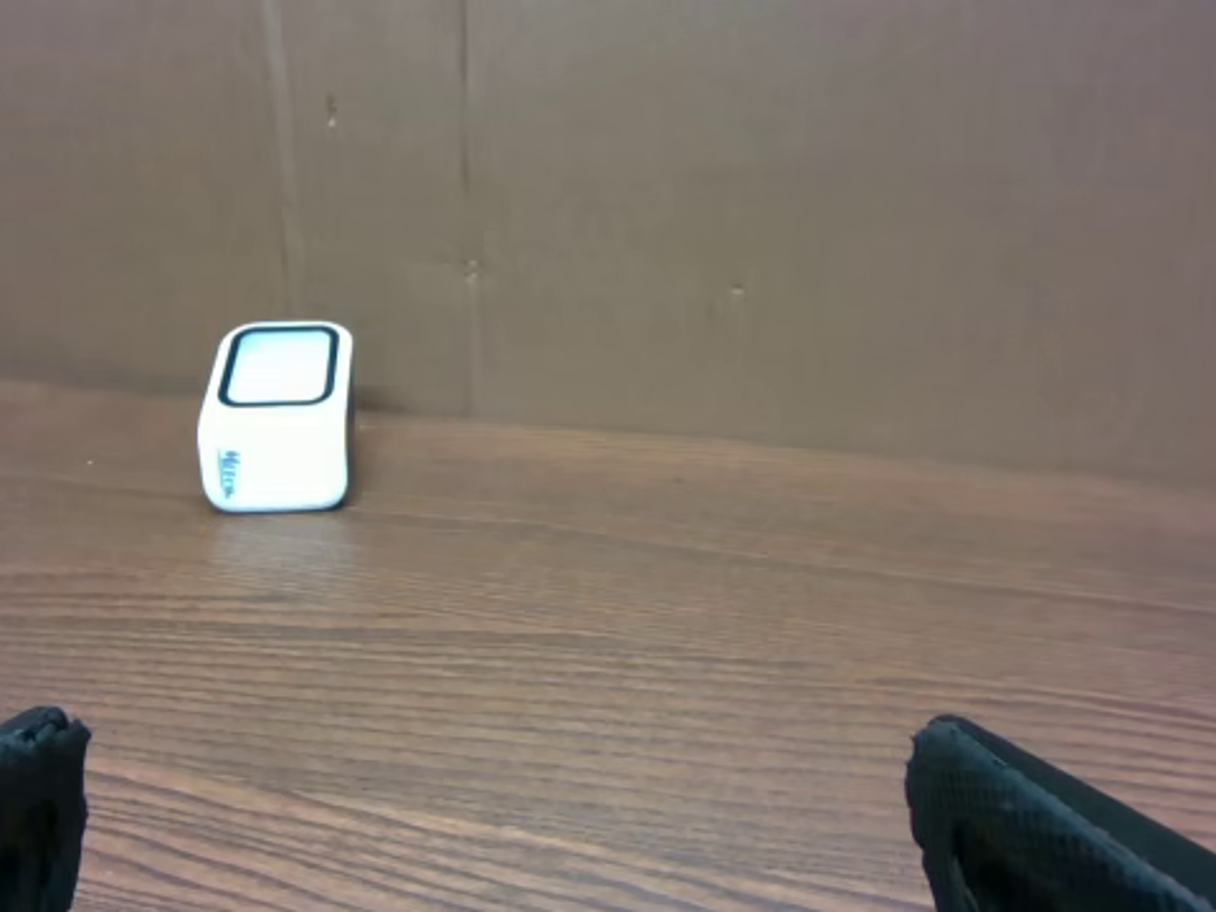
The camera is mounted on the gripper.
Estimate the distance from the camera to the scanner.
Answer: 50.2 cm
Does the scanner surpass 20 cm in width? Answer yes or no.
Answer: no
